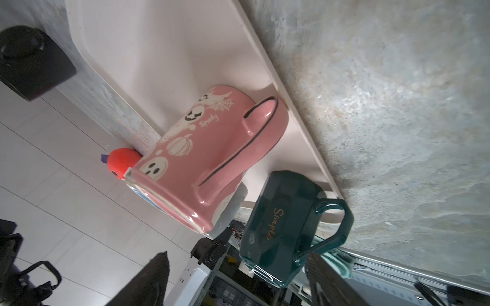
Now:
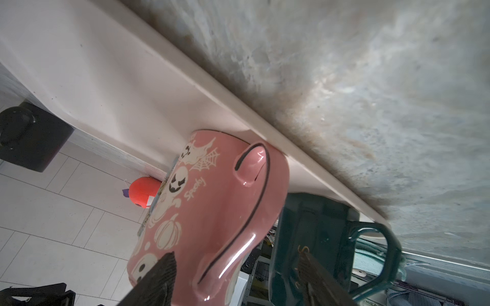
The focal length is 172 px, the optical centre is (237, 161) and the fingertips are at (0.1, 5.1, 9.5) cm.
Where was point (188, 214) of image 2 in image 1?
[200, 136]
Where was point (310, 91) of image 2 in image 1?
[317, 56]
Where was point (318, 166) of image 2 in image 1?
[308, 133]
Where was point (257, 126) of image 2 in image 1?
[274, 77]
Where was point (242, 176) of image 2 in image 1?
[248, 125]
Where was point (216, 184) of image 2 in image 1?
[226, 123]
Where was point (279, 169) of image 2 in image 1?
[280, 116]
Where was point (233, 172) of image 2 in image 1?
[241, 119]
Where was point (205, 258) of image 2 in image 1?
[208, 171]
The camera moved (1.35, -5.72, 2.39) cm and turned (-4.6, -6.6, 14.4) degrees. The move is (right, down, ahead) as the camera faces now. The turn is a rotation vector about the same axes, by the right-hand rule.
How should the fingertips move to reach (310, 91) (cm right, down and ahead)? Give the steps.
In image 1: (317, 56)
Lens distortion: small
Without the rotation = (317, 56) rotated by (4.6, 6.6, -14.4) degrees = (313, 8)
Disparity in y = 8 - 91 = -83 px
Pixels from centre = 8 - 161 = -153 px
Depth = (focal length * move down - pixels from centre * move ahead) / disparity = (172 * (-5.72) - (-153) * 2.39) / (-83) = (-983.84 - (-365.67)) / (-83) = -618.17 / (-83) = 7.4 cm
Right of the camera = (x - centre x) * depth / focal length = (310 - 237) * 7.4 / 172 = 3.1 cm
Down from the camera = (y - centre y) * depth / focal length = (91 - 161) * 7.4 / 172 = -3.0 cm
From the fingertips = (right, down, depth) - fingertips = (3.1, -3.0, 7.4) - (0.1, 5.1, 9.5) = (3.0, -8.1, -2.1) cm
Would closing now pinch that exact spot? no
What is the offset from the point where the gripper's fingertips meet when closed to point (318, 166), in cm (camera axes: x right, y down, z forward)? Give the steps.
In image 1: (308, 133)
Lens distortion: small
Without the rotation = (308, 133) rotated by (4.6, 6.6, -14.4) degrees = (322, 96)
Disparity in y = 96 - 166 = -70 px
Pixels from centre = 96 - 161 = -65 px
Depth = (focal length * move down - pixels from centre * move ahead) / disparity = (172 * (-5.72) - (-65) * 2.39) / (-70) = (-983.84 - (-155.35)) / (-70) = -828.49 / (-70) = 11.8 cm
Right of the camera = (x - centre x) * depth / focal length = (318 - 237) * 11.8 / 172 = 5.6 cm
Down from the camera = (y - centre y) * depth / focal length = (166 - 161) * 11.8 / 172 = 0.3 cm
From the fingertips = (right, down, depth) - fingertips = (5.6, 0.3, 11.8) - (0.1, 5.1, 9.5) = (5.5, -4.8, 2.3) cm
Would closing now pinch that exact spot? no
